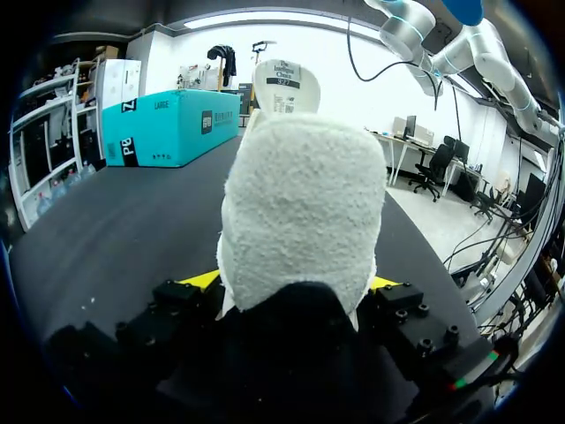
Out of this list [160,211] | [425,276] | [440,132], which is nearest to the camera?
[425,276]

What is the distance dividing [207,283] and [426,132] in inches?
162.74

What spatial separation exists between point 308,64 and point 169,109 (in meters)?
3.024

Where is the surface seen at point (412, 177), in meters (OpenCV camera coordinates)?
(2.509, -0.561, 3.147)

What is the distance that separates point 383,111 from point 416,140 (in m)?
0.841

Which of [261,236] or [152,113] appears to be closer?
[261,236]

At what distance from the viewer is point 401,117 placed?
8.908 feet

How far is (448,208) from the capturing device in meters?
2.222

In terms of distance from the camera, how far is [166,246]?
0.146 m

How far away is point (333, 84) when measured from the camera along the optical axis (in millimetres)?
2522

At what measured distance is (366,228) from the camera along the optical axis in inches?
2.35

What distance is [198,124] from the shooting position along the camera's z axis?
34.9 centimetres

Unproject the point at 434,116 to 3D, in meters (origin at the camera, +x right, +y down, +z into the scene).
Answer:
(2.948, -1.812, 2.562)

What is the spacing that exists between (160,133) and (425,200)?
10.486 feet

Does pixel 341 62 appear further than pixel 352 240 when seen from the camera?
Yes

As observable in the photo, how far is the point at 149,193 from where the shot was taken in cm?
22.5

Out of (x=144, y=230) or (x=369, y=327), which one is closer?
(x=369, y=327)

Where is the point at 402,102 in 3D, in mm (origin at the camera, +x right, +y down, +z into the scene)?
(2069, -1898, 2550)

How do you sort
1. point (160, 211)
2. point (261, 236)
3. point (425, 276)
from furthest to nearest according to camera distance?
point (160, 211)
point (425, 276)
point (261, 236)

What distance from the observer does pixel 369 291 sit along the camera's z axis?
0.080 meters

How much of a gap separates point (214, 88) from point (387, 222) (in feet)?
9.828

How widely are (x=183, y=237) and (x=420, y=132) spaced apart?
4.007 meters

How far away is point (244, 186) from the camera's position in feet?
0.185
